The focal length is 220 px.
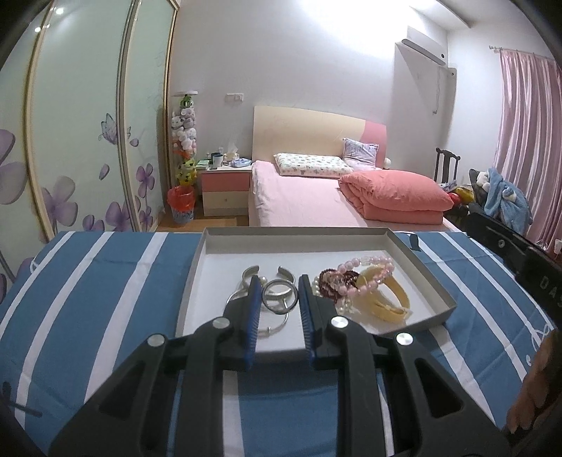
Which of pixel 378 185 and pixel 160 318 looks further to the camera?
pixel 378 185

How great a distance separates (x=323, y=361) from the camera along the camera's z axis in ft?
0.21

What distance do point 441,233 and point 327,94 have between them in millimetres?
2002

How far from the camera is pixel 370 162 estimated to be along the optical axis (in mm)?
2061

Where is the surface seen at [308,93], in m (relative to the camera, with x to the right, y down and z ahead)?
(0.279, -1.366, 1.855)

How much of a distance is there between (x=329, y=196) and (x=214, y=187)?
101.8 cm

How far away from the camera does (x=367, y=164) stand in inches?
80.54

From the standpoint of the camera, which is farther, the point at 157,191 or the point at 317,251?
the point at 157,191

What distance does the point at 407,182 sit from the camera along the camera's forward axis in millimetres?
1154

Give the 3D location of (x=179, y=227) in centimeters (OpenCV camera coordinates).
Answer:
(-89.5, -2.0, 177.2)

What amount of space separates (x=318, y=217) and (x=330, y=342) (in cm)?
111.1

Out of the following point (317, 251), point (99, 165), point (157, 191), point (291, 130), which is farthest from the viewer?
point (291, 130)

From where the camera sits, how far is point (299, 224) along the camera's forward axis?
107.6 cm

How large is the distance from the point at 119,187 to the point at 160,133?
2.751 feet

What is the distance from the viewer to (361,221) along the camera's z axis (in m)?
1.17

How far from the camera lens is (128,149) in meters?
1.12

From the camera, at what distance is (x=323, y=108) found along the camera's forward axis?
1953 millimetres
